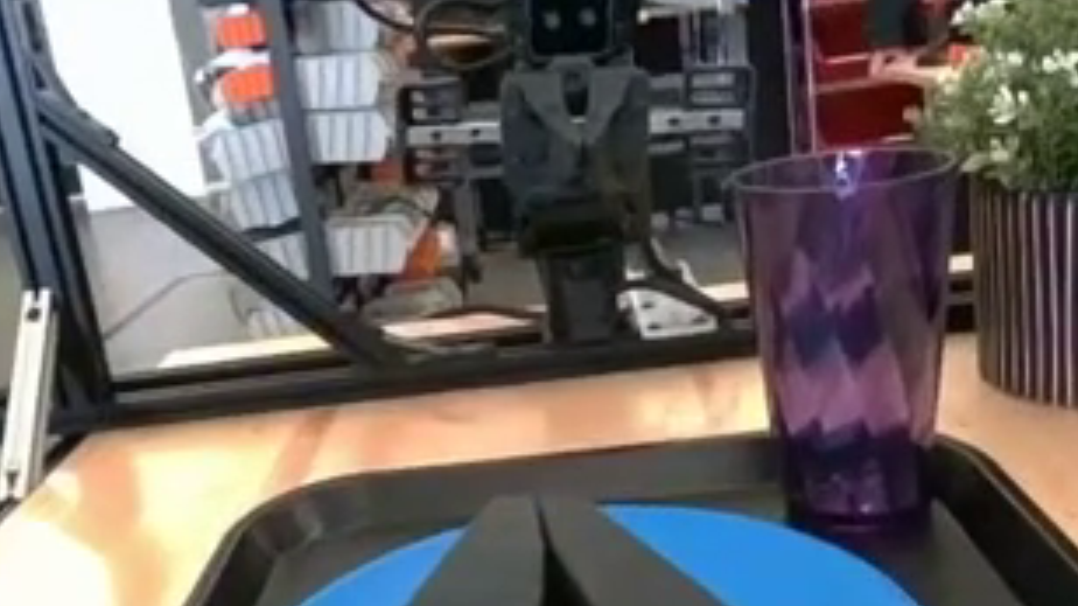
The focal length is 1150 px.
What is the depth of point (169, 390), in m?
0.801
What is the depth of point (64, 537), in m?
0.626
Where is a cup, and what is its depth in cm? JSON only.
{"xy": [845, 211], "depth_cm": 44.6}
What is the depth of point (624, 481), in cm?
56.7
